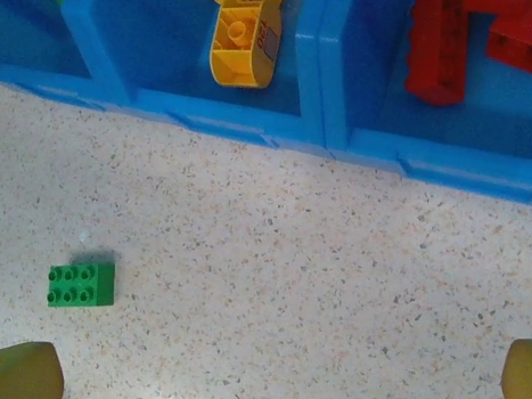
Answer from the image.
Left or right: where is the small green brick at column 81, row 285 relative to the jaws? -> Left
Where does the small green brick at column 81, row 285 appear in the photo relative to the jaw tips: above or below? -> Above
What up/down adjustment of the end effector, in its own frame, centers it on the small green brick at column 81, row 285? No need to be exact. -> 14 cm down
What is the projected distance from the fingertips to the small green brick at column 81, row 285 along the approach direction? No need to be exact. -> 20 cm
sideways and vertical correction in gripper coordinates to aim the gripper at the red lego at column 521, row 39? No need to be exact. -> 13 cm right / 4 cm up
